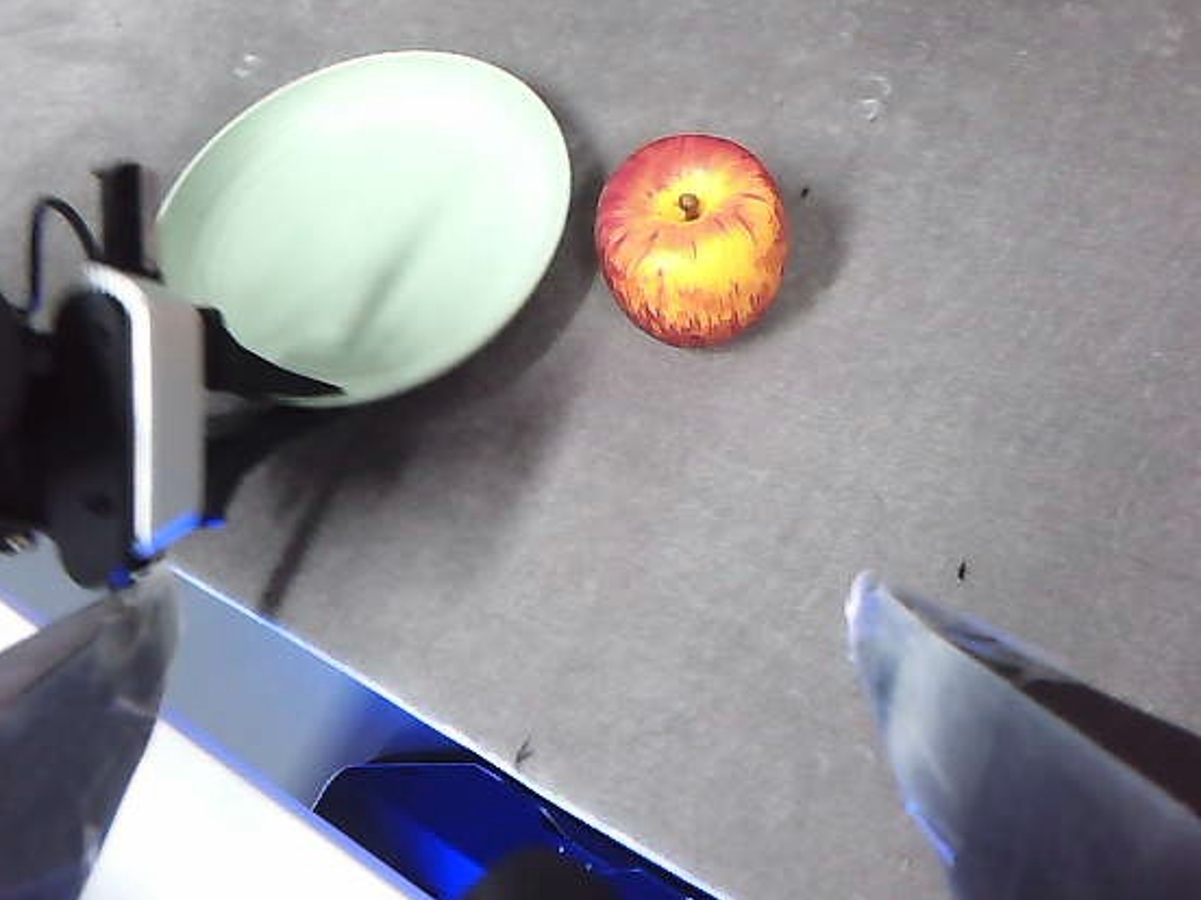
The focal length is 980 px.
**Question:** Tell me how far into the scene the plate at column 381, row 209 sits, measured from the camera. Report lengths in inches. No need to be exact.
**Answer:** Somewhere near 19 inches.

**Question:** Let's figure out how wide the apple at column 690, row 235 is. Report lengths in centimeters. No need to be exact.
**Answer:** I'd estimate 7 centimeters.

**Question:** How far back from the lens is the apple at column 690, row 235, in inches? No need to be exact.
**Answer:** It's about 13 inches away.

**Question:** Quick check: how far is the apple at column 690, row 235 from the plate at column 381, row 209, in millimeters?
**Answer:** About 185 millimeters apart.

